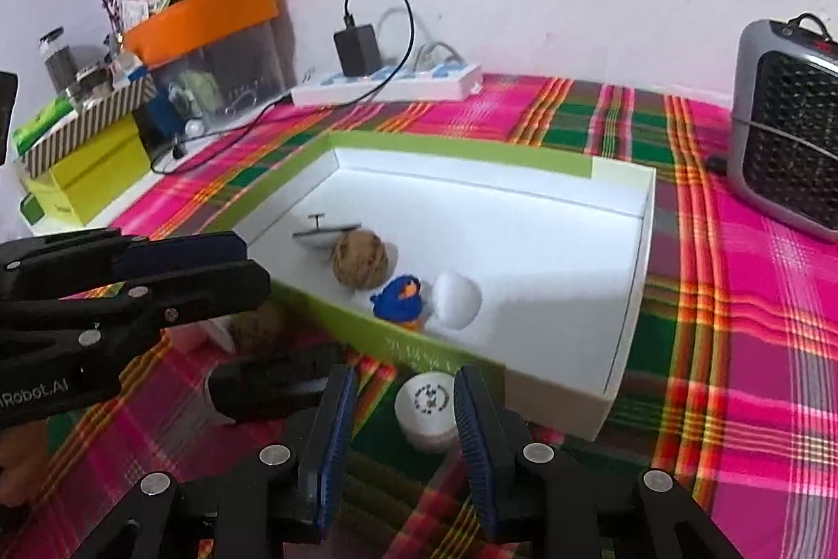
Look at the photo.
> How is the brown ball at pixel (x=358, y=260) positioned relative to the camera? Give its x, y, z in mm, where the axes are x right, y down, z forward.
(-21, -8, 200)
